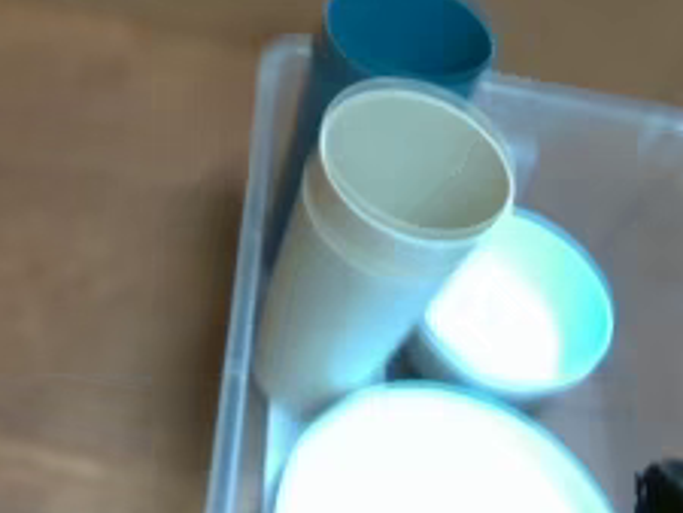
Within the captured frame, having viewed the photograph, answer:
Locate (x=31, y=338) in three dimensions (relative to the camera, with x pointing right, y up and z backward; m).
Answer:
(-0.186, -0.050, -0.580)

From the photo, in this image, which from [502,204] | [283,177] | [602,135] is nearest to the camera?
[502,204]

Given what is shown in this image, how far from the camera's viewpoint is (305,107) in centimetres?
55.0

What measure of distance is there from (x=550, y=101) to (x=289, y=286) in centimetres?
21.2

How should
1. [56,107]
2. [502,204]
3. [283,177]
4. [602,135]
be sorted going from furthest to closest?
[56,107]
[602,135]
[283,177]
[502,204]

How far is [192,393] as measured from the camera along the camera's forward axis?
0.589 m

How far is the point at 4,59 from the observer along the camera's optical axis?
0.705 meters

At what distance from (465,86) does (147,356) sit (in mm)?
245

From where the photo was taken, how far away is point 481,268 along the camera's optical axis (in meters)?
0.642

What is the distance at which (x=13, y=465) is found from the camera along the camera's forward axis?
531mm

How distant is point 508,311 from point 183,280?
0.652ft

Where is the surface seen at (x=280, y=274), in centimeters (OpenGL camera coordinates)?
(-3.3, -0.9, -52.6)

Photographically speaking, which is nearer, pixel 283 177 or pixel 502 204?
pixel 502 204

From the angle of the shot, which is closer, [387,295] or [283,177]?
[387,295]

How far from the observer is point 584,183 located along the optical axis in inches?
26.48

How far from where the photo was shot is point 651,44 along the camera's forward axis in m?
0.799

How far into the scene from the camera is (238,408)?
1.468 ft

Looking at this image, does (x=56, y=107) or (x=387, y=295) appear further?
(x=56, y=107)

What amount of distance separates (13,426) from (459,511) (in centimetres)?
24.9

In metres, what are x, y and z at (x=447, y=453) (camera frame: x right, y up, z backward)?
(0.056, -0.109, -0.591)

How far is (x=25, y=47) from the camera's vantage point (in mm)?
717

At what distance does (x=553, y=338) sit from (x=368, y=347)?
137mm

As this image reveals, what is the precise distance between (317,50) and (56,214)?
22.5 centimetres
